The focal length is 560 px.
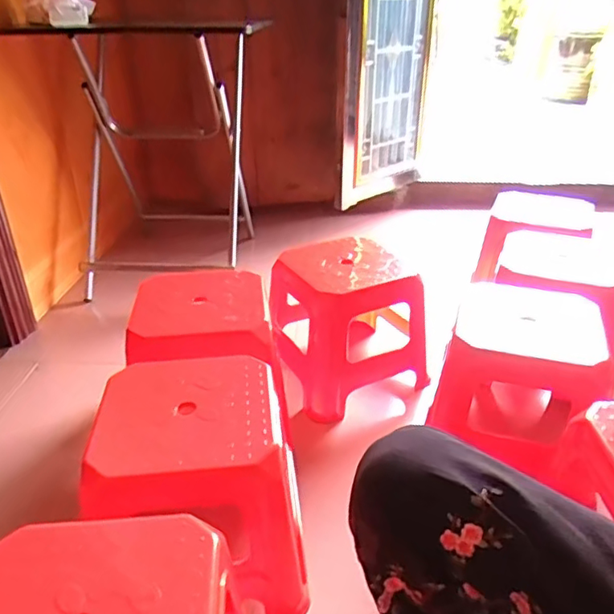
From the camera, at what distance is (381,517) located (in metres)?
0.411

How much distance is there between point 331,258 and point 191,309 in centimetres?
35.4

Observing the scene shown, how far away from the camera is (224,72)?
1.602m

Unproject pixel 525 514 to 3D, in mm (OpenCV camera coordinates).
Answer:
(147, 140, 377)

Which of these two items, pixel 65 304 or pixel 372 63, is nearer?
pixel 65 304

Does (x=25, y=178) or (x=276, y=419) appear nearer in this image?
(x=276, y=419)

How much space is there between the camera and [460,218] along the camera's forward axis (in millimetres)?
2554

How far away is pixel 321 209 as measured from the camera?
7.489 ft

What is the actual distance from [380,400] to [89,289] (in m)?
0.927

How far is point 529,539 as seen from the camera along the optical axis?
0.368m

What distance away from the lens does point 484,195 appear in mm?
2307

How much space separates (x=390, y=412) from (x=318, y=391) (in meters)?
0.179

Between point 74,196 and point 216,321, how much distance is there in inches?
36.47

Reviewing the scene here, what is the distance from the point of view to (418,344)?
3.948 ft

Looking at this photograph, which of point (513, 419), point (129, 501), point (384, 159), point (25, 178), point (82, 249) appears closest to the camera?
point (129, 501)

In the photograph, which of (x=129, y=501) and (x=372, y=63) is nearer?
(x=129, y=501)

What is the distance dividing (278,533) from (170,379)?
0.869 ft

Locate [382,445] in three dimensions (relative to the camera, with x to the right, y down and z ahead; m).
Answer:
(0.059, 0.107, 0.434)

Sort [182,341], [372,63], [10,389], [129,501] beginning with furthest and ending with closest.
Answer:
1. [372,63]
2. [10,389]
3. [182,341]
4. [129,501]

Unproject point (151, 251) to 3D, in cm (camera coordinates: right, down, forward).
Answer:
(-49.7, -17.9, 179.6)

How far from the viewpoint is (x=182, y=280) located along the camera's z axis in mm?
1099

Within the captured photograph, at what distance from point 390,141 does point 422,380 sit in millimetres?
1206

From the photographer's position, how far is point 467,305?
1141 mm
